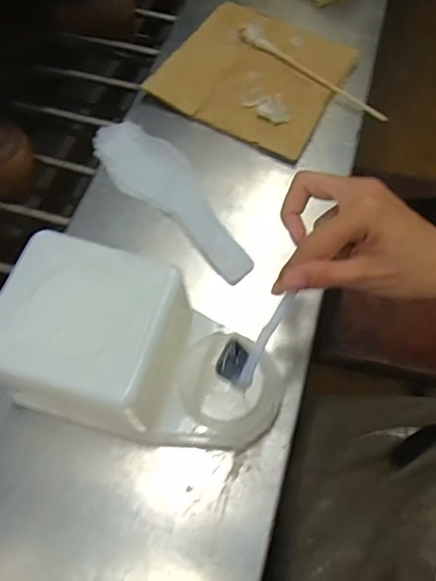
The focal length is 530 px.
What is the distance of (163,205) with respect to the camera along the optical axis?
1.621 ft

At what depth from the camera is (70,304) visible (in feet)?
1.13

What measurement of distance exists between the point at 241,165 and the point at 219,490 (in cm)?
28.3

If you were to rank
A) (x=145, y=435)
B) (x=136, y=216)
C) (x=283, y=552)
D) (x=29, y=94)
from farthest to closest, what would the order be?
(x=29, y=94) → (x=283, y=552) → (x=136, y=216) → (x=145, y=435)

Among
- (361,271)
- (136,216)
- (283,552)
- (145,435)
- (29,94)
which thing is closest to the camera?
(361,271)

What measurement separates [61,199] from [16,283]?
54.2cm

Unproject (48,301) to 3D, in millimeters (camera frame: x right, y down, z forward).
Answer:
(-106, 5, 346)

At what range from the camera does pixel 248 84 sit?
551 mm

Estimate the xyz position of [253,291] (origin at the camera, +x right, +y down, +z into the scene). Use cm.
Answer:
(3.1, 0.0, 46.4)

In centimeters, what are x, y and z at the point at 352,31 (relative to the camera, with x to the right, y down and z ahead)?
(15.6, -30.2, 57.9)

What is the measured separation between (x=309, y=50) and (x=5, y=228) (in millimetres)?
423

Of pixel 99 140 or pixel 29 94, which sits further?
pixel 29 94

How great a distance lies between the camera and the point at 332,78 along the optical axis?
54.4 centimetres

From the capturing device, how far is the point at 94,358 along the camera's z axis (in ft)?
1.11

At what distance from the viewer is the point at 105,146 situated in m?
0.52

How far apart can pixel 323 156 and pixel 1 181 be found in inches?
12.73

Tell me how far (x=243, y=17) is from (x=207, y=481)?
0.48 m

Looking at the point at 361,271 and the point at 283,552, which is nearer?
the point at 361,271

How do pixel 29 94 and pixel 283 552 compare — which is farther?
pixel 29 94

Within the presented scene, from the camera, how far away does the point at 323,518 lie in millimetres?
529

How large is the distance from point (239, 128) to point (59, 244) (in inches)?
9.66

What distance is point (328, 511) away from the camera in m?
0.53

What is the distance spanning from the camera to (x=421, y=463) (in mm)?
475
